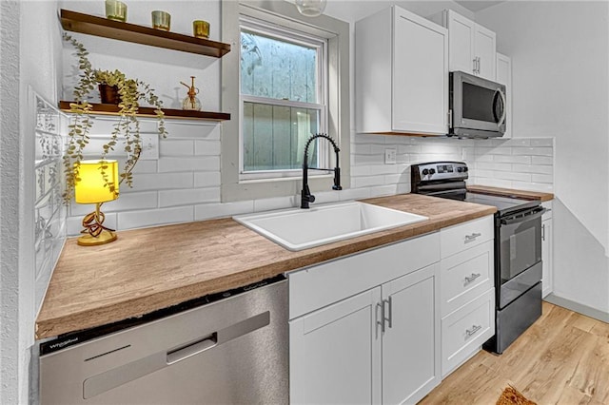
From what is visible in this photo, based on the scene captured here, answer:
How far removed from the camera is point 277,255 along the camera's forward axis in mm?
1114

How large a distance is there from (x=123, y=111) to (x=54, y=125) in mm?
270

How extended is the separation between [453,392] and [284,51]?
2.15m

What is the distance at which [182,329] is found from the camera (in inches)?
34.5

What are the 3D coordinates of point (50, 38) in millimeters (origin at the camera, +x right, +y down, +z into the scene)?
(-781, -505, 1027)

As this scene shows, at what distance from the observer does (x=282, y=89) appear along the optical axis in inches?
80.0

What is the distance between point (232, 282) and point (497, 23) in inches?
134

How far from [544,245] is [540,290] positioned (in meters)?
0.41

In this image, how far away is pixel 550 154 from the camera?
8.96 feet

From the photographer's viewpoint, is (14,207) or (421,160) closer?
(14,207)

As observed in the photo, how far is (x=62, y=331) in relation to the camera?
714 mm

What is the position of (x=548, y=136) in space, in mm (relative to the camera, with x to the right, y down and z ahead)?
(2007, -544, 2744)

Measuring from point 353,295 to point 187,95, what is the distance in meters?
1.14

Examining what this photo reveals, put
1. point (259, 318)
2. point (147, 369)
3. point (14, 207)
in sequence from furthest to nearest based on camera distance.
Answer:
point (259, 318)
point (147, 369)
point (14, 207)

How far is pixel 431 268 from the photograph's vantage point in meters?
1.61

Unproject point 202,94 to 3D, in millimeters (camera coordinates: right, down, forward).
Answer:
(-490, -517, 1599)

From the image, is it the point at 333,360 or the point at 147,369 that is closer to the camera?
the point at 147,369

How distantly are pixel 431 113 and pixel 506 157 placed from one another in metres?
1.33

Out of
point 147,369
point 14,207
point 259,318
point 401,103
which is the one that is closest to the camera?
point 14,207

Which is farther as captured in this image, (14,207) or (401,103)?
(401,103)

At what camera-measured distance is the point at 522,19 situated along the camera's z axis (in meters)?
2.85

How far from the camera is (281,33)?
199 centimetres

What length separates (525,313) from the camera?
2.31m
